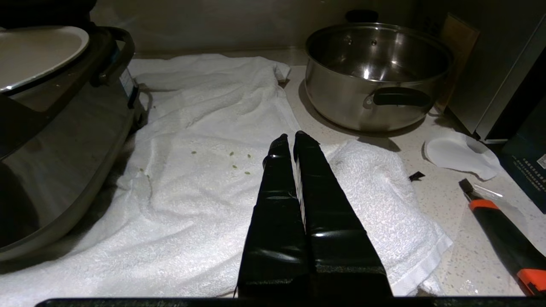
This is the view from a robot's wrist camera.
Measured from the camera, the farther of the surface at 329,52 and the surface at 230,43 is the surface at 230,43.
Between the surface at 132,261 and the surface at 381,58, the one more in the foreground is the surface at 132,261.
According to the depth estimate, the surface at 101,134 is 35.6 centimeters from the camera.
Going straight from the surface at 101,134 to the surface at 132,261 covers 16.6 centimeters.
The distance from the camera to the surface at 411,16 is 64.1 centimeters.
